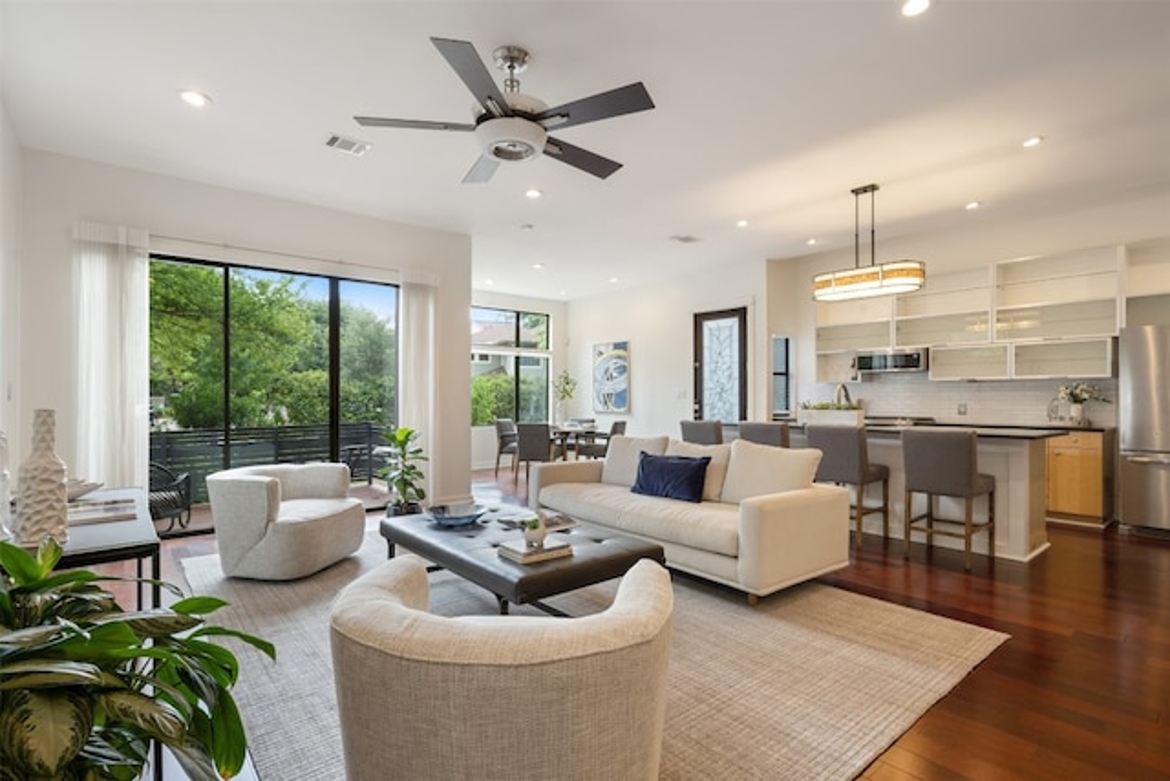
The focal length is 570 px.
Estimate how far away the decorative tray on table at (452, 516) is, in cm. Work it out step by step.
Edges: (426, 515), (487, 510)
Actual size ≈ 35.9 cm
Size in pixels = √((487 - 426)² + (515 - 510)²) = 61 px
Distance from the camera = focal length · actual size / size in pixels = 570 · 35.9 / 61 = 335.5 cm
